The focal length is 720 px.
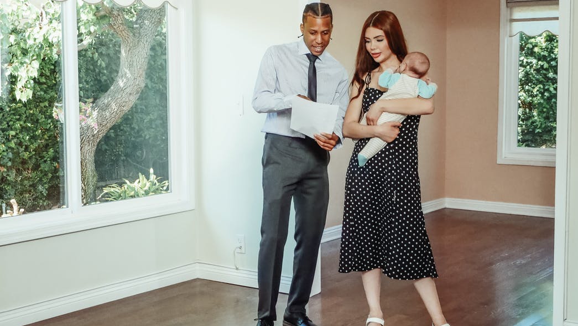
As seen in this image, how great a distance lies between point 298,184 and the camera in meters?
3.45

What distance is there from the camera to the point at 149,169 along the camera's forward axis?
4437 millimetres

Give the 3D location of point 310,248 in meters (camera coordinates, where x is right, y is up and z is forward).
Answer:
(0.10, -0.42, 3.53)

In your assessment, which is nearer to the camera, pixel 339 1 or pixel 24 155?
pixel 24 155

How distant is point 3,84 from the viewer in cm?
361

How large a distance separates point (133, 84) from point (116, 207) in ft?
2.43

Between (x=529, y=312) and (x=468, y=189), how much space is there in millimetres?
3554

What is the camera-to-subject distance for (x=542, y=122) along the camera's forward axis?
696 cm

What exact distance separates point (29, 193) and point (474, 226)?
3.98 m

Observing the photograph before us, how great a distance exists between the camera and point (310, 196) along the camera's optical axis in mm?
3456

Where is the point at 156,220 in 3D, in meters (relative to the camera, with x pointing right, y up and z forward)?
(-0.80, -0.34, 4.33)

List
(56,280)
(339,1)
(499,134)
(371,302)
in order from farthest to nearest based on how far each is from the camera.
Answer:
(499,134) > (339,1) > (56,280) > (371,302)

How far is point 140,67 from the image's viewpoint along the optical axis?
433 cm

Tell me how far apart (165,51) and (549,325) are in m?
2.70

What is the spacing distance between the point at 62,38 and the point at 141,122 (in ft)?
2.37

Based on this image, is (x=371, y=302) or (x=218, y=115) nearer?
(x=371, y=302)

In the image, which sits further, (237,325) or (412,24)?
(412,24)

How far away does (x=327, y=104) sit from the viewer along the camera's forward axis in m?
3.18

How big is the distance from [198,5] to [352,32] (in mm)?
1774

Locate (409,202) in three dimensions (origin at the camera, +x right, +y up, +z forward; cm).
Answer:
(51, -17, 308)

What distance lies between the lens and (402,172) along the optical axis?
121 inches

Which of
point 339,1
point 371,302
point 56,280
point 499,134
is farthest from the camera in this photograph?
point 499,134

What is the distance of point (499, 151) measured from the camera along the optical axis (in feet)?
23.2
